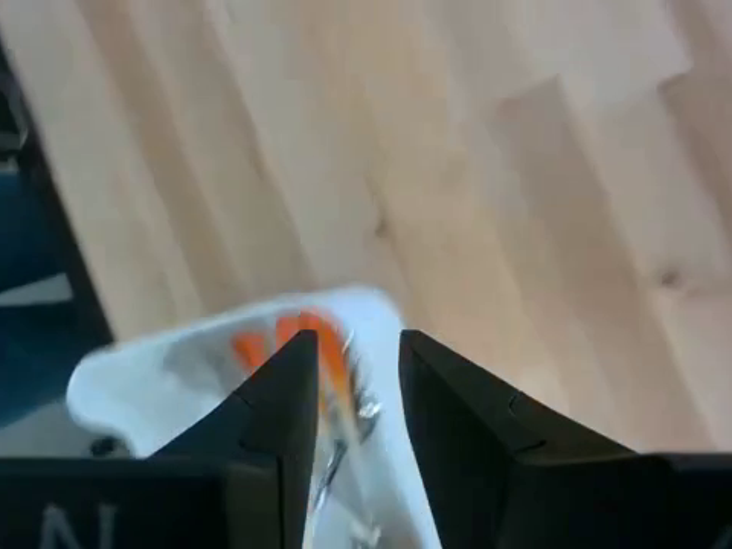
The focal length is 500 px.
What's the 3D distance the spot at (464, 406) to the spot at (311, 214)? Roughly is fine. 185 millimeters
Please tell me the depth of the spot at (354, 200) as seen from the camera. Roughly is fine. 242 millimeters
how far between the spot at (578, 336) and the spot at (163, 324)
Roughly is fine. 218 millimeters
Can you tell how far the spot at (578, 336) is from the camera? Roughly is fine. 221 millimeters
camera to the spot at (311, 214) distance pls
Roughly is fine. 249 millimeters
